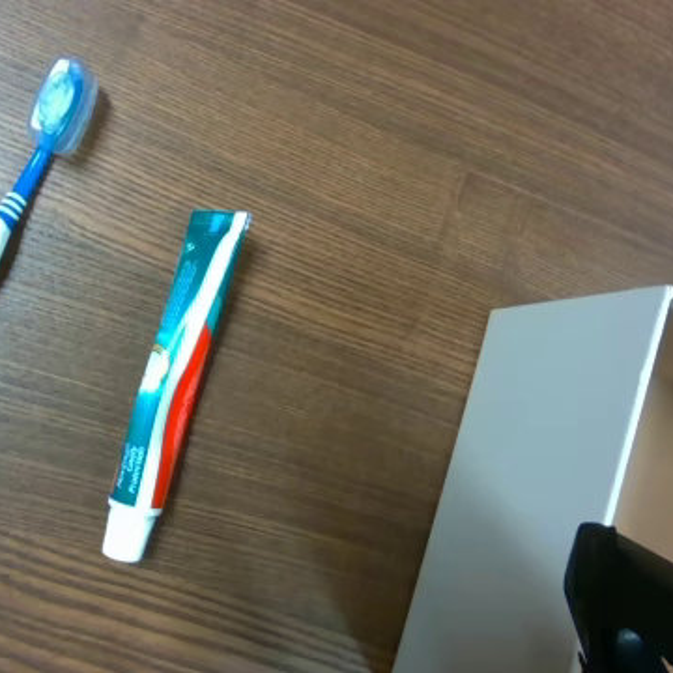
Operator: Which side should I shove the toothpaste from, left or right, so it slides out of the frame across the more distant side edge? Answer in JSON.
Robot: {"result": "left"}
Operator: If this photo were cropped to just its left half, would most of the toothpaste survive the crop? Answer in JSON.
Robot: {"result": "yes"}
